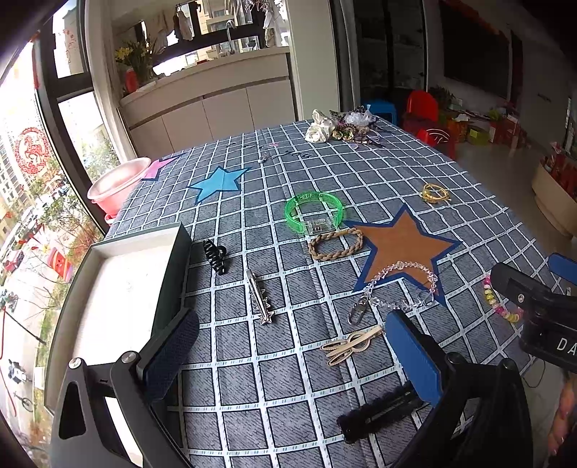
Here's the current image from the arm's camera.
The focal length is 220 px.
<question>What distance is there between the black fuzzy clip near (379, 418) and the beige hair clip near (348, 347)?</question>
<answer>70 mm</answer>
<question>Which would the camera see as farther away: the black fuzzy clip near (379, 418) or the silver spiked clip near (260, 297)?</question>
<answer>The silver spiked clip</answer>
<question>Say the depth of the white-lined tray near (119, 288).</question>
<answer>241 mm</answer>
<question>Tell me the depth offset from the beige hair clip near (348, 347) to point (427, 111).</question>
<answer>1127 mm</answer>
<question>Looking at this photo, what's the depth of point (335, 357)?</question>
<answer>168 mm</answer>
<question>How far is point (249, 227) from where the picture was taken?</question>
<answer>296 mm</answer>
